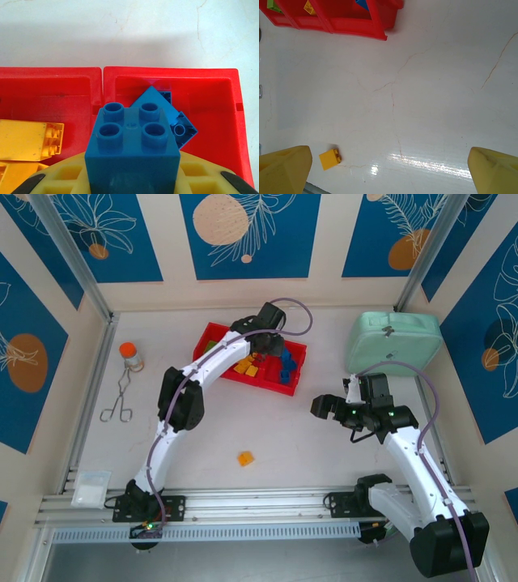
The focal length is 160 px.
<question>By how much, and which way, is the red tray at [239, 121] off to the side of the gripper?
A) 9 centimeters left B) 9 centimeters right</question>
<answer>B)</answer>
<question>Find how much the blue brick at [133, 155] is above or below the end effector axis, per the wrist camera.
A) 3 centimeters up B) 3 centimeters down</question>
<answer>A)</answer>
<question>how far do I still have to push forward to be even with the red tray at [239, 121]
A) 2 centimeters B) 4 centimeters</question>
<answer>B)</answer>
<question>Give me the depth of the blue brick at [133, 155].
A) 5 centimeters B) 19 centimeters C) 10 centimeters</question>
<answer>A)</answer>
